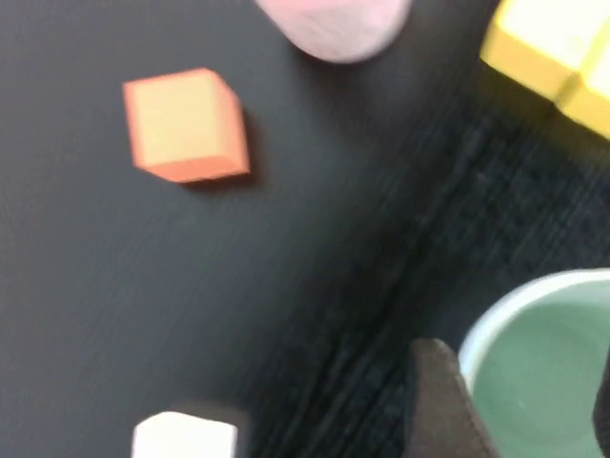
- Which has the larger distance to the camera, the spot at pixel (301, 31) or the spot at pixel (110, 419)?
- the spot at pixel (110, 419)
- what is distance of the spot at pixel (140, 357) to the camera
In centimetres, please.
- approx. 28.5cm
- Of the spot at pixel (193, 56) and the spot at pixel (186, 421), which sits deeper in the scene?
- the spot at pixel (193, 56)
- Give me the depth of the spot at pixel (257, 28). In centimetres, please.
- approx. 29.8cm
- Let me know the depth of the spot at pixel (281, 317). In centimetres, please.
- approx. 27.5cm
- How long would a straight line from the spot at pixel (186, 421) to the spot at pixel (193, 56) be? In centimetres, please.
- approx. 18.0cm
